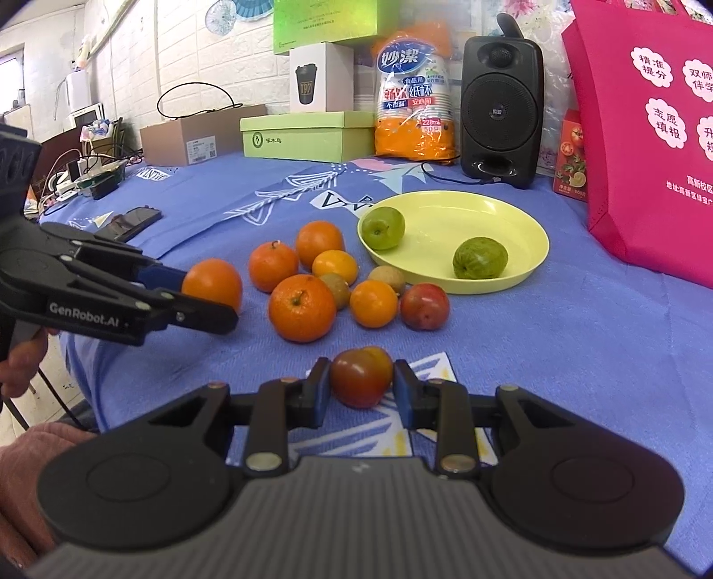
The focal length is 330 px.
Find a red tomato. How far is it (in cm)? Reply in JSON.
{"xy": [424, 305], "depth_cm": 20.7}
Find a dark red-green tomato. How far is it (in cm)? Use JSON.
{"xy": [362, 377], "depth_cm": 13.2}
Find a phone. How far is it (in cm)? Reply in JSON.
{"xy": [134, 219], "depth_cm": 42.1}
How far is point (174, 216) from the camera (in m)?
0.43
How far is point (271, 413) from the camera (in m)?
0.08
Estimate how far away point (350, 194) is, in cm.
44.3
